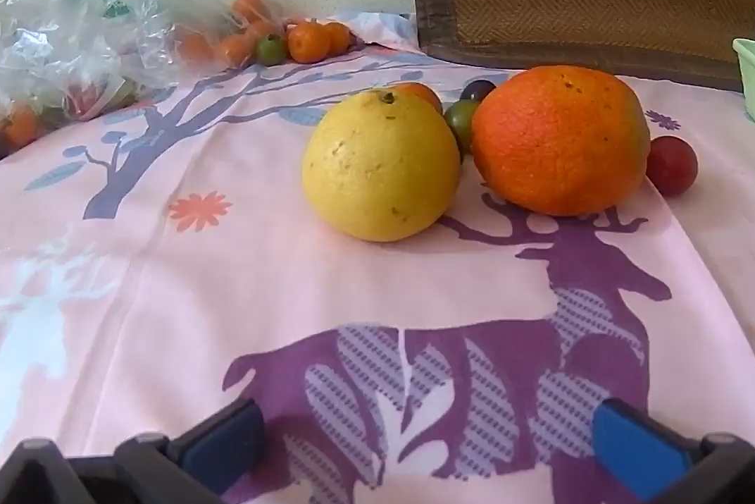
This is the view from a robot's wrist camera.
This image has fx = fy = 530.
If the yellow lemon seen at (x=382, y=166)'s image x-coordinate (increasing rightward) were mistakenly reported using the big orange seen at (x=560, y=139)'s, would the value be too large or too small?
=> Too large.
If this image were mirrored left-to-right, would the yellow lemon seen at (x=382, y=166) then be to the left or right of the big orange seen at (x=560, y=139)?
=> Right.
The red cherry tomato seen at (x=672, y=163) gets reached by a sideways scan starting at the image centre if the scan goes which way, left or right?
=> Right.
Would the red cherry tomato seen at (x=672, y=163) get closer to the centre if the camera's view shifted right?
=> Yes.
